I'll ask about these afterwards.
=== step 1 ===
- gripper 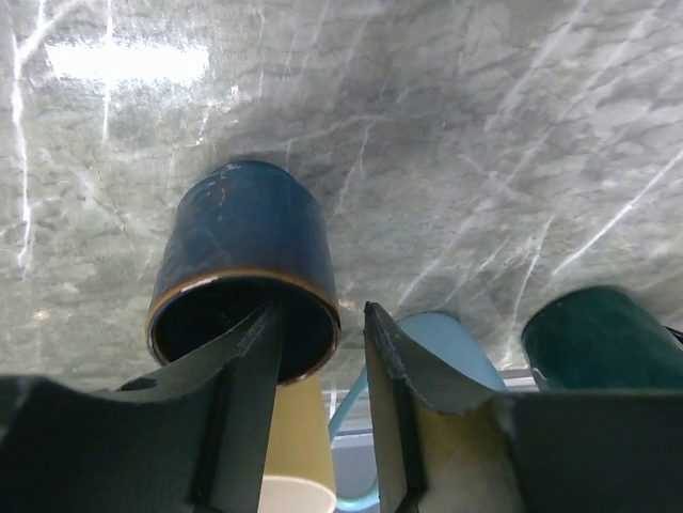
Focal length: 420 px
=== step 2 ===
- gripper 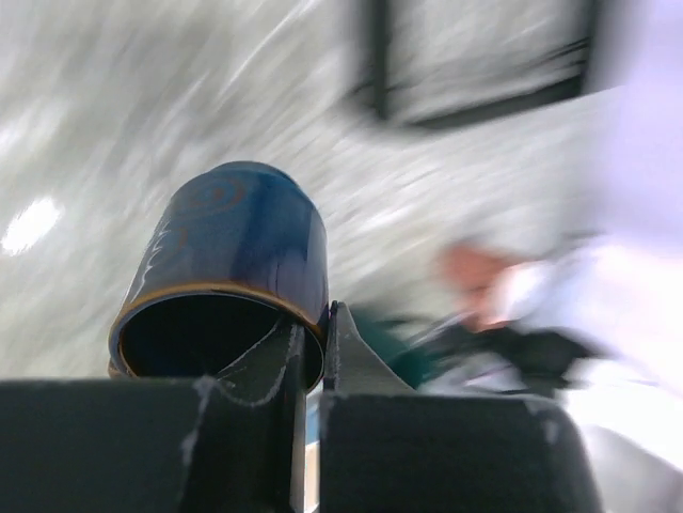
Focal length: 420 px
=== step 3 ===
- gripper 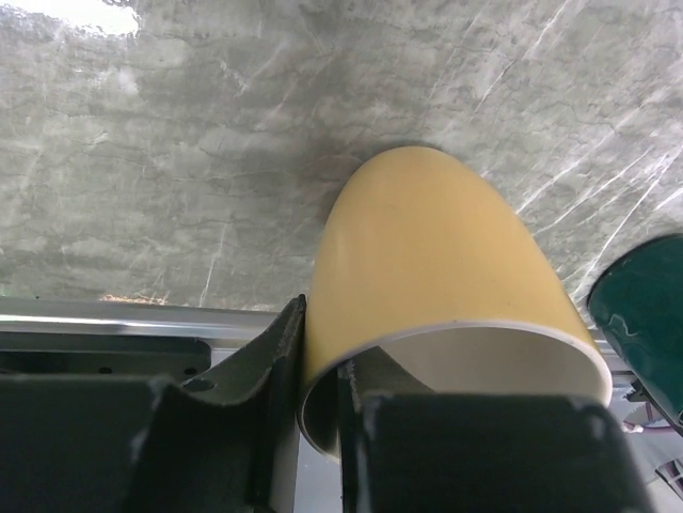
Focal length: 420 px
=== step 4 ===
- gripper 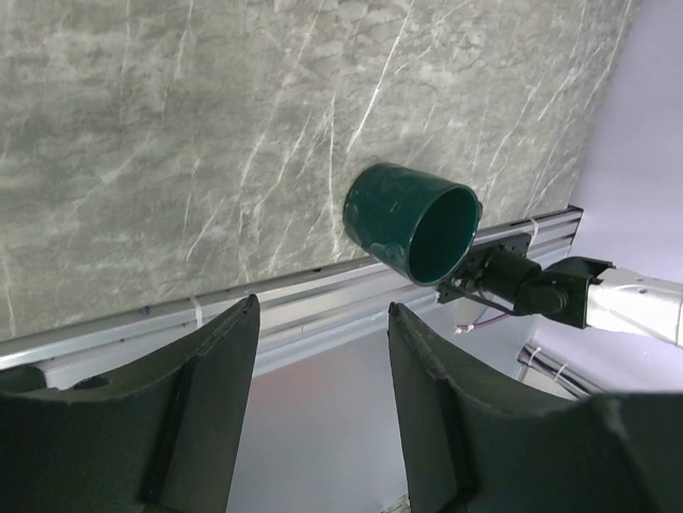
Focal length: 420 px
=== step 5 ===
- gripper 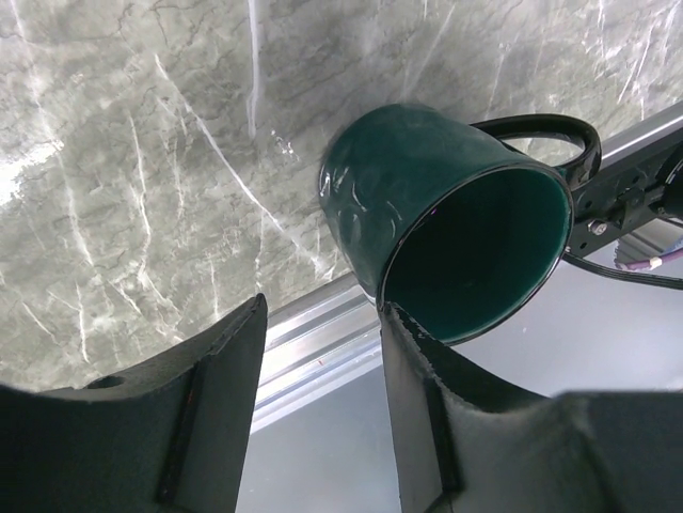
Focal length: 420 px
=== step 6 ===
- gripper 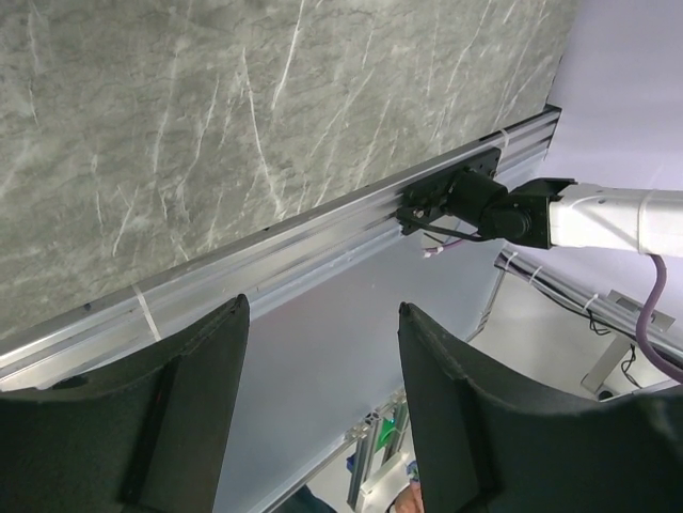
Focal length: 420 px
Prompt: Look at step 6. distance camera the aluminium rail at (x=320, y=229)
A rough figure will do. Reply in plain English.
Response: I'd say 42 cm.

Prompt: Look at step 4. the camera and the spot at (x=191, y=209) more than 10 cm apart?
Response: Yes

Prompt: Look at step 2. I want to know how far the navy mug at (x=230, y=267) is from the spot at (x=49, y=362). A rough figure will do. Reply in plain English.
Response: 24 cm

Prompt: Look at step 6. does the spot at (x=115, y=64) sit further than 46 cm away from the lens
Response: No

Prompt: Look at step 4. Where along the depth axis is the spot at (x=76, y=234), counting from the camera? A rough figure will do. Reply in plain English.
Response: 25 cm or so.

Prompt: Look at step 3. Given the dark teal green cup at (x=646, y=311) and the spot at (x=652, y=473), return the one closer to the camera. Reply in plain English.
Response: I'd say the dark teal green cup at (x=646, y=311).

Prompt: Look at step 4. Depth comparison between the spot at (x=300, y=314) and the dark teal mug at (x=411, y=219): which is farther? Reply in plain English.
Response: I'd go with the spot at (x=300, y=314).

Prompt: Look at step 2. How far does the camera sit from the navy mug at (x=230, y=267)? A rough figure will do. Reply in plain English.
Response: Approximately 11 cm.

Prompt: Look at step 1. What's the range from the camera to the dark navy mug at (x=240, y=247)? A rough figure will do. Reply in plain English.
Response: It's roughly 13 cm from the lens.

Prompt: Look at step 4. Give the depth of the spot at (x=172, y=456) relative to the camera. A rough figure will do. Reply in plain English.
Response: Estimated at 7 cm.

